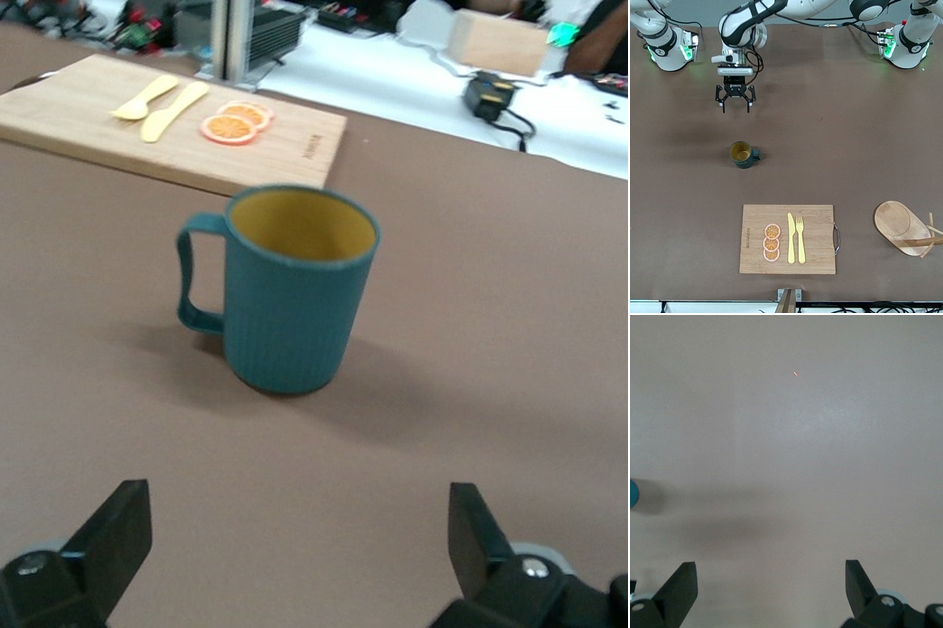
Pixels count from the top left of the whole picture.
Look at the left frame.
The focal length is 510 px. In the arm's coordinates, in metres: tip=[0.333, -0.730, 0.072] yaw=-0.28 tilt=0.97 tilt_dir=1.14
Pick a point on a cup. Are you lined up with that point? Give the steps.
Cup: at (295, 309)
Spot straight below the gripper: (271, 601)
Gap right in the picture ≈ -0.005 m, ignoring height (the point only appears right of the landing spot because of the viewpoint)
Gap up in the picture ≈ 0.114 m
Picture right, in the arm's axes = (cos(yaw), sin(yaw)) = (cos(-0.28), sin(-0.28)) = (0.961, -0.276)
Picture up, in the arm's axes = (-sin(yaw), cos(yaw)) = (0.276, 0.961)
Move = gap right × picture right + gap up × picture up = -0.005 × (0.961, -0.276) + 0.114 × (0.276, 0.961) = (0.027, 0.111) m
Goal = tip + move = (0.333, -0.730) + (0.027, 0.111) = (0.360, -0.619) m
Distance to move = √(0.027² + 0.111²) = 0.114 m
Lined up (within 0.02 m)? 0.114 ≥ 0.02, so no
